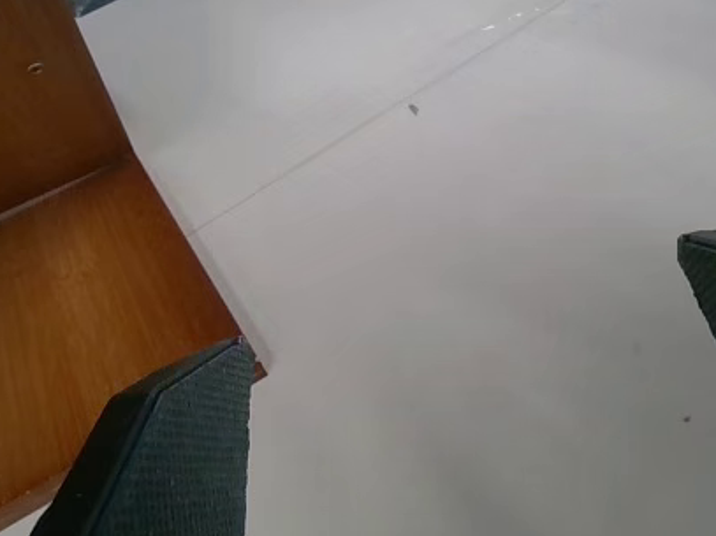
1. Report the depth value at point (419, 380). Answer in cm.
21.8 centimeters.
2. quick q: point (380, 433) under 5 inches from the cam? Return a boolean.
False
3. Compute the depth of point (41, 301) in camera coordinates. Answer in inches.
12.1 inches.
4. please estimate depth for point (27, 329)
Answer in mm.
294 millimeters.
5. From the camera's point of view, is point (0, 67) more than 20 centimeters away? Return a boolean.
True
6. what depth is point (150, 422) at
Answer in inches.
3.0 inches.
